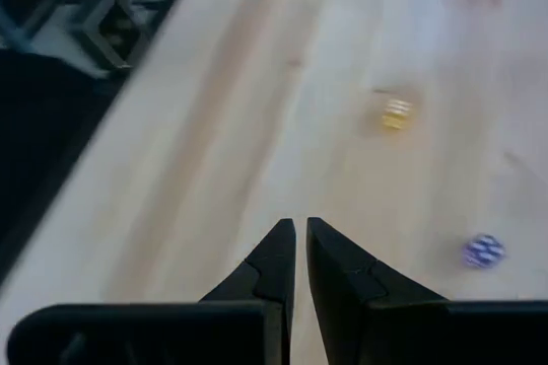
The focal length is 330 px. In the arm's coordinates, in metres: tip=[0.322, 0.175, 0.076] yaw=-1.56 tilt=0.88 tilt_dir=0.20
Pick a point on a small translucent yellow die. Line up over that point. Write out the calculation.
Small translucent yellow die: pixel (396, 118)
Going straight down, the gripper lands at: (328, 285)
Error right in the picture ≈ 0.052 m
Error up in the picture ≈ 0.103 m
Picture right, in the arm's axes = (cos(yaw), sin(yaw)) = (cos(-1.56), sin(-1.56)) = (0.011, -1.000)
Picture up, in the arm's axes = (-sin(yaw), cos(yaw)) = (1.000, 0.011)
Move = error right * picture right + error up * picture up = 0.052 * (0.011, -1.000) + 0.103 * (1.000, 0.011) = (0.104, -0.051) m
New position = tip + move = (0.322, 0.175) + (0.104, -0.051) = (0.426, 0.124) m
Length of the move = sqrt(0.104^2 + (-0.051)^2) = 0.116 m
Already lined up (within 0.02 m)? 0.116 >= 0.02, so no
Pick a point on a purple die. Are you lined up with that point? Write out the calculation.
Purple die: pixel (484, 252)
Going straight down, the gripper lands at: (328, 285)
Error right in the picture ≈ 0.081 m
Error up in the picture ≈ 0.012 m
Picture right, in the arm's axes = (cos(yaw), sin(yaw)) = (cos(-1.56), sin(-1.56)) = (0.011, -1.000)
Picture up, in the arm's axes = (-sin(yaw), cos(yaw)) = (1.000, 0.011)
Move = error right * picture right + error up * picture up = 0.081 * (0.011, -1.000) + 0.012 * (1.000, 0.011) = (0.013, -0.081) m
New position = tip + move = (0.322, 0.175) + (0.013, -0.081) = (0.335, 0.094) m
Length of the move = sqrt(0.013^2 + (-0.081)^2) = 0.082 m
Lined up (within 0.02 m)? 0.082 >= 0.02, so no
